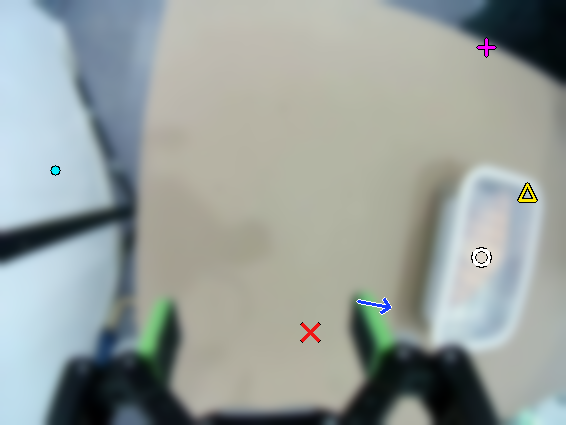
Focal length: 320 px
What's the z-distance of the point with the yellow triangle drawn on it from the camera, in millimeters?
274

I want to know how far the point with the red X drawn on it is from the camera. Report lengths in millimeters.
321

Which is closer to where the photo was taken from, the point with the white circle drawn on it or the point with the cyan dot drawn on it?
point with the white circle drawn on it

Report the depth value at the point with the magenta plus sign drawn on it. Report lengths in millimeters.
311

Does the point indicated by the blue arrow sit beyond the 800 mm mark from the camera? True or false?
false

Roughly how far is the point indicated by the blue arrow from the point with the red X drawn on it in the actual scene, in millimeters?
90

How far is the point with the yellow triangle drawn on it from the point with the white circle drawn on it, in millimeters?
89

